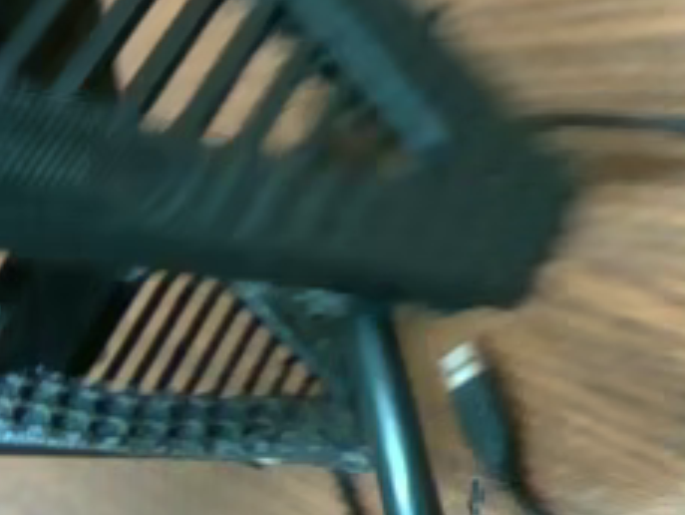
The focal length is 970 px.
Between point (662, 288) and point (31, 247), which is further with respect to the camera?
point (662, 288)

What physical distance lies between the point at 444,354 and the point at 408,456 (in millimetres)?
235

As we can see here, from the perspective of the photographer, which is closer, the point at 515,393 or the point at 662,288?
the point at 662,288

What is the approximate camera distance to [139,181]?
78mm

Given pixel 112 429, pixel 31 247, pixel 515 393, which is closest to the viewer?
pixel 31 247

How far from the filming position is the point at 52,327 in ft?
0.591

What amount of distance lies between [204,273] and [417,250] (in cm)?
1.8

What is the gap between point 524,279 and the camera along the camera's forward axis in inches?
3.37

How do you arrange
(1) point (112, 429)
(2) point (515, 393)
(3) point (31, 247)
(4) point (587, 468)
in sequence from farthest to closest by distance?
(2) point (515, 393), (4) point (587, 468), (1) point (112, 429), (3) point (31, 247)

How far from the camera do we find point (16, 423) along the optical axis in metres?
0.173

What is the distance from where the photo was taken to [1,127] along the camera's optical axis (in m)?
0.076

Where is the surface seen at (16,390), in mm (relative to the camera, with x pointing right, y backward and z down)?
(-55, -175, 23)

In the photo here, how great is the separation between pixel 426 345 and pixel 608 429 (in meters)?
0.072

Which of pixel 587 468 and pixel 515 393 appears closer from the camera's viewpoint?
pixel 587 468

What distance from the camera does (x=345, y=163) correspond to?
8.4 cm

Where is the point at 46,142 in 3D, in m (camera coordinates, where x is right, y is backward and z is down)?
(-0.022, -0.076, -0.009)

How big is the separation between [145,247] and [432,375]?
0.253 m

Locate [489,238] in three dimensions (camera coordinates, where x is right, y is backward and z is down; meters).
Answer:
(0.013, -0.085, -0.002)

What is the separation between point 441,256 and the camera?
0.084 meters

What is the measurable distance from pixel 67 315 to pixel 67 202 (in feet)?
0.358

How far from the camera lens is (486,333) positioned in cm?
31.7

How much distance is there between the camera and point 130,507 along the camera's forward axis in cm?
39.2

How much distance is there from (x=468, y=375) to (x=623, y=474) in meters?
0.059
